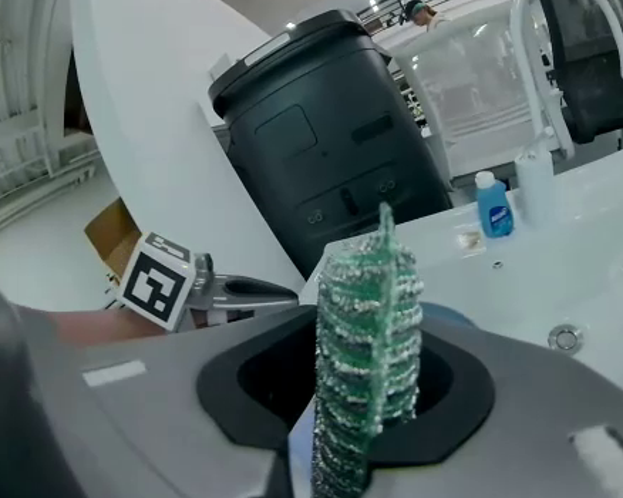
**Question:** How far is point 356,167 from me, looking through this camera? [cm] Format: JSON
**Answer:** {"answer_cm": 53.5}

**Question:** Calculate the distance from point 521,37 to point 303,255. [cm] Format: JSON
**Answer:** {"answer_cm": 73.5}

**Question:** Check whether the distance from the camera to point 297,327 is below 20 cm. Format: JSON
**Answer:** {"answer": true}

